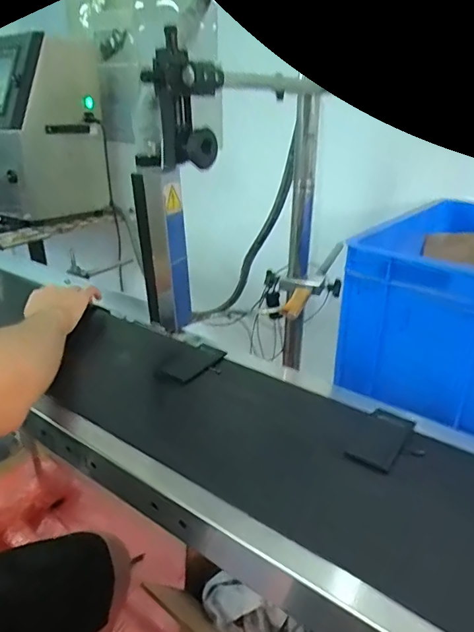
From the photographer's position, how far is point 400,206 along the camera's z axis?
40.94 inches

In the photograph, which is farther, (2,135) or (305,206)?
(2,135)

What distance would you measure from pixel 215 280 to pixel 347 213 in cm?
69.1

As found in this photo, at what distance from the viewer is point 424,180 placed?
1.032m

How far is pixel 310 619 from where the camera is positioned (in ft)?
2.371

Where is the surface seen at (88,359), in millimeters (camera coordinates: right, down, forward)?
(-229, 68, 711)

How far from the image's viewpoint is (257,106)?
4.613ft

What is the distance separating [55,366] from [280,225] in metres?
0.687

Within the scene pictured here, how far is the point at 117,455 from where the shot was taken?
0.698 meters

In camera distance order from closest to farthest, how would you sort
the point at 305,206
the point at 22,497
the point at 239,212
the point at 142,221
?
the point at 142,221 → the point at 305,206 → the point at 22,497 → the point at 239,212

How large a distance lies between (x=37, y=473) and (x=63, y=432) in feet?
3.101

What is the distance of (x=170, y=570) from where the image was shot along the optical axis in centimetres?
115.6

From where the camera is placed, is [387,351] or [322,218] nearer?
[387,351]

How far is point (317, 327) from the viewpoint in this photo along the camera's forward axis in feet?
3.197

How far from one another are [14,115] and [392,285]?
4.304 ft

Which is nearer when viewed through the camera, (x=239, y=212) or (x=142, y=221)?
(x=142, y=221)

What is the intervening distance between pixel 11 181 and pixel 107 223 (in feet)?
1.081

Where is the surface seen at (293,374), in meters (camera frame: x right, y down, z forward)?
(0.120, 0.125, 0.983)

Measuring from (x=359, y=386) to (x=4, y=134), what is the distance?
153.9 centimetres

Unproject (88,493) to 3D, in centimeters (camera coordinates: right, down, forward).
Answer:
(-44.4, 52.9, 137.5)

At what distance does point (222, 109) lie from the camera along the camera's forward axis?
4.349ft

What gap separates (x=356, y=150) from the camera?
979mm

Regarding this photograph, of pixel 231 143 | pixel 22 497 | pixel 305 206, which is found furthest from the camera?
pixel 231 143
